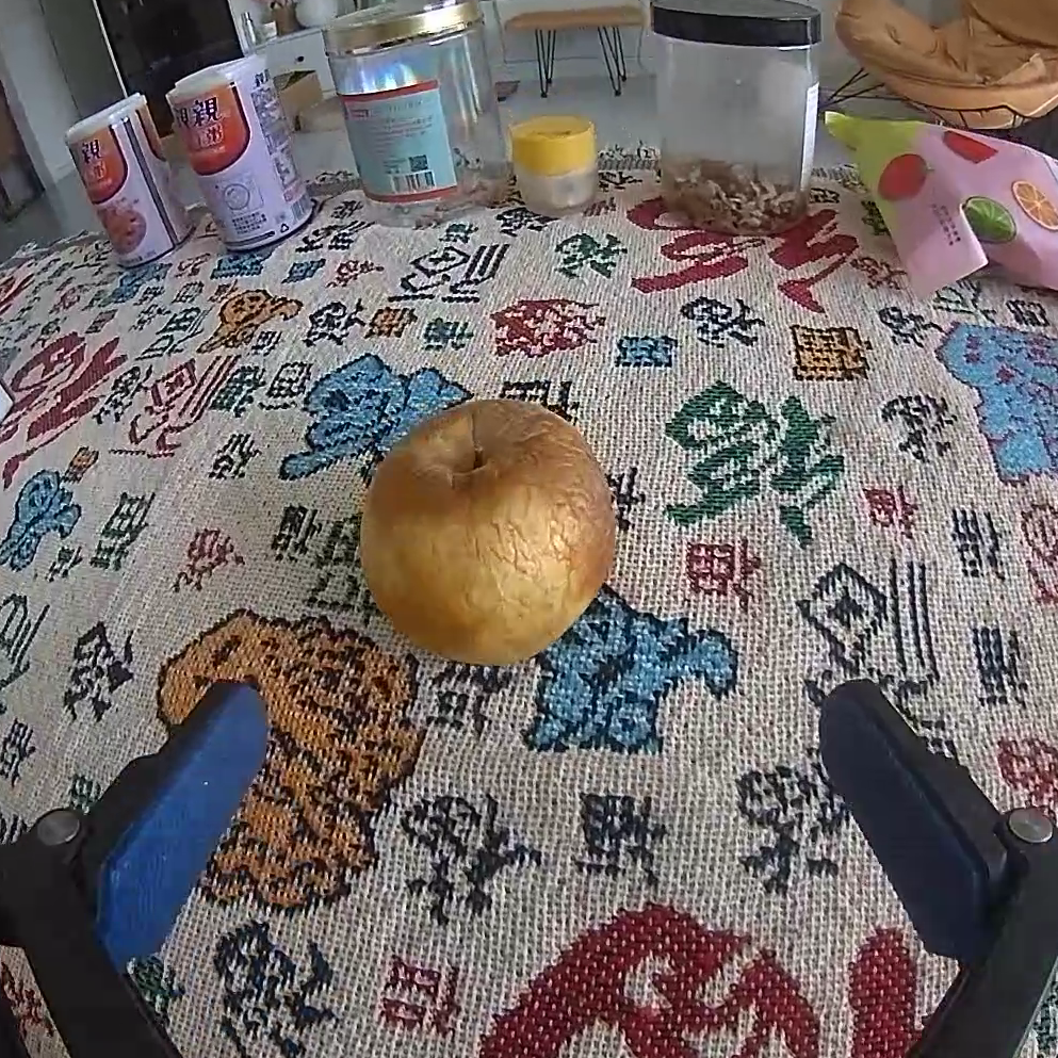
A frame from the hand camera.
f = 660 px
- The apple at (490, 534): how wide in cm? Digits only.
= 6.2
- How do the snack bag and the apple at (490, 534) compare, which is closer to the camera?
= apple
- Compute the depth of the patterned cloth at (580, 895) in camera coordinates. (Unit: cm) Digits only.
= 13.2
